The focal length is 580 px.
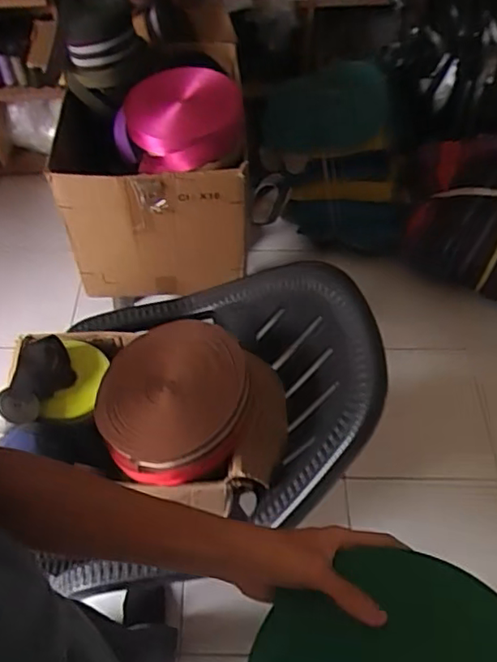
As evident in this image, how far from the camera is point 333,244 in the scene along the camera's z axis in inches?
70.76

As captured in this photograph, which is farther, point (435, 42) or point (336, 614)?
point (435, 42)

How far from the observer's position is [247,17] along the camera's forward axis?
1.532 metres

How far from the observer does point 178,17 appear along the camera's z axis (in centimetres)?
114.7

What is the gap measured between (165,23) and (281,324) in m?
0.656

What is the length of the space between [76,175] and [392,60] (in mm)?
1135

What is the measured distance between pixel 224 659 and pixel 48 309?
1021 millimetres

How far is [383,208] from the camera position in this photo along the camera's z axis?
1.700 meters

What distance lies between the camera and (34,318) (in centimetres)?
167.1

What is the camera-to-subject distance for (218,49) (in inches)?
45.90

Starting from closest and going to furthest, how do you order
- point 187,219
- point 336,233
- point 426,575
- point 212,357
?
point 426,575, point 212,357, point 187,219, point 336,233

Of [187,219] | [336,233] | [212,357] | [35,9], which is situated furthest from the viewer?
[336,233]

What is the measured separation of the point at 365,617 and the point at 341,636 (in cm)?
3.5

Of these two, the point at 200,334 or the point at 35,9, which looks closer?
the point at 200,334

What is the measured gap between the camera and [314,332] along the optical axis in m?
1.047

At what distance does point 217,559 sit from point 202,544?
0.017 meters

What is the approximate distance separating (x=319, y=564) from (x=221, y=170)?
2.266 ft

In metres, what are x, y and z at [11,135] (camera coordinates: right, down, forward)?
(-0.783, -0.646, 1.891)

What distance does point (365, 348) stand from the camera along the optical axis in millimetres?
959

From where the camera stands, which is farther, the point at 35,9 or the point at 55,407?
the point at 35,9

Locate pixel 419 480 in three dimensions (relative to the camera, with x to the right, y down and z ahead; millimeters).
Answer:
(434, 378, 1507)

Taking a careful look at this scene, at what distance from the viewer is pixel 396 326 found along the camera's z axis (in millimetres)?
1744

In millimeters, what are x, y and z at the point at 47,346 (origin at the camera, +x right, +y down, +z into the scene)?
(-348, 27, 1003)
